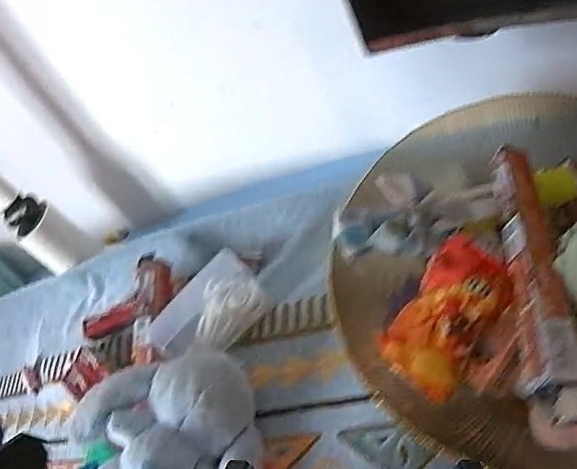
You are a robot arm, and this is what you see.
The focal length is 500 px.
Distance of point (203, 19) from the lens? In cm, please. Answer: 36.2
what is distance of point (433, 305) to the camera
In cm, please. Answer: 25.5
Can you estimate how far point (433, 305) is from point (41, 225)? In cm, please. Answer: 35.5
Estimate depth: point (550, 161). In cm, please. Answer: 33.3
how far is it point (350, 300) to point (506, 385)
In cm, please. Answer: 10.1
